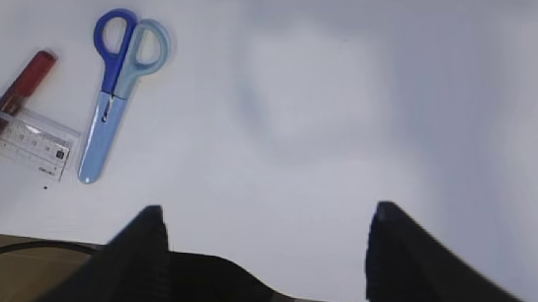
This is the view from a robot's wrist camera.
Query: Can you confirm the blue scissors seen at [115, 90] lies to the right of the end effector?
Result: no
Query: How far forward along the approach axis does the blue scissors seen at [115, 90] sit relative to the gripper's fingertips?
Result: Approx. 8 inches.
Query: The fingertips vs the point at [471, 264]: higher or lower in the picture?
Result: Higher.
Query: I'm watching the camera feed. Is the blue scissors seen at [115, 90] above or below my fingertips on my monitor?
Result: Above.
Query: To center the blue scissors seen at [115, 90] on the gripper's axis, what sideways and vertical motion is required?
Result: Left 4 inches; down 2 inches.
